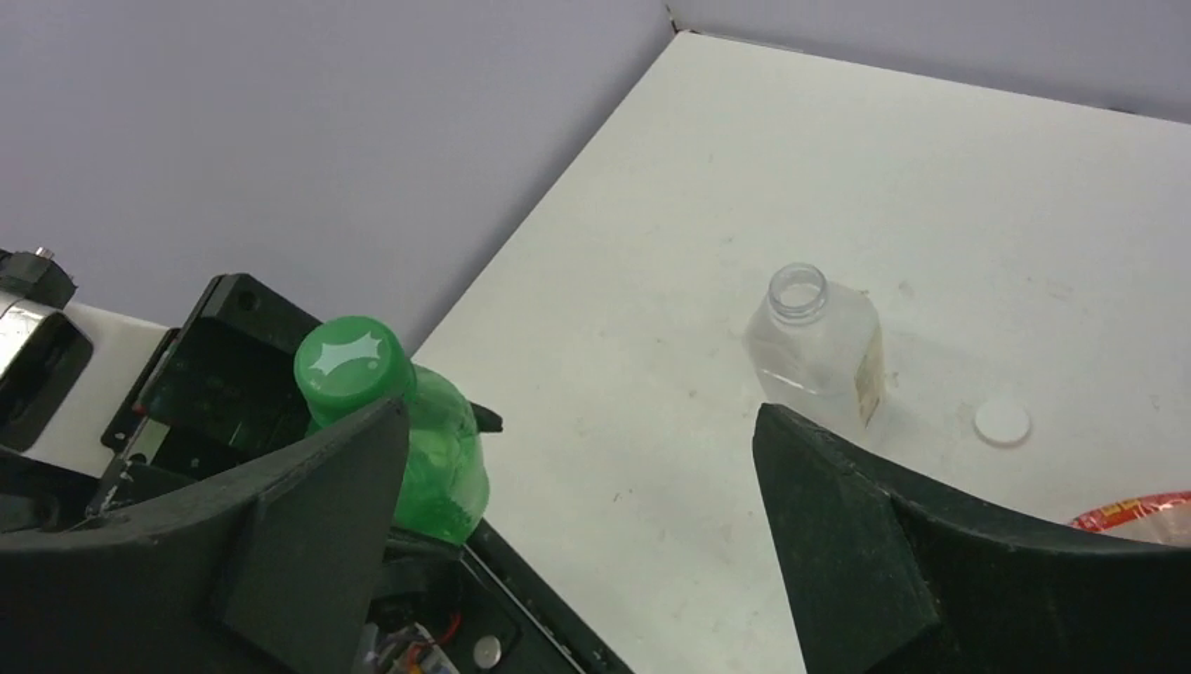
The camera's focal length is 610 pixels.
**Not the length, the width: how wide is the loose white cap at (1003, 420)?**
4.1 cm

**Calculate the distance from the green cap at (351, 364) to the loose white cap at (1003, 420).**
53.0 cm

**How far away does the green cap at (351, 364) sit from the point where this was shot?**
16.8 cm

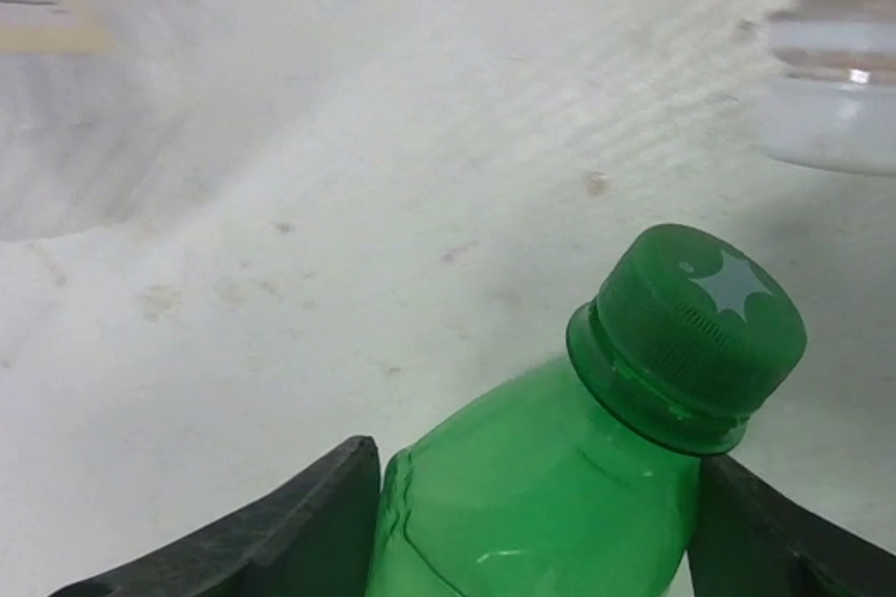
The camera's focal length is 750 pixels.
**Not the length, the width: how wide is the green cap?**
3.2 cm

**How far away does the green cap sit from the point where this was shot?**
11.2 cm

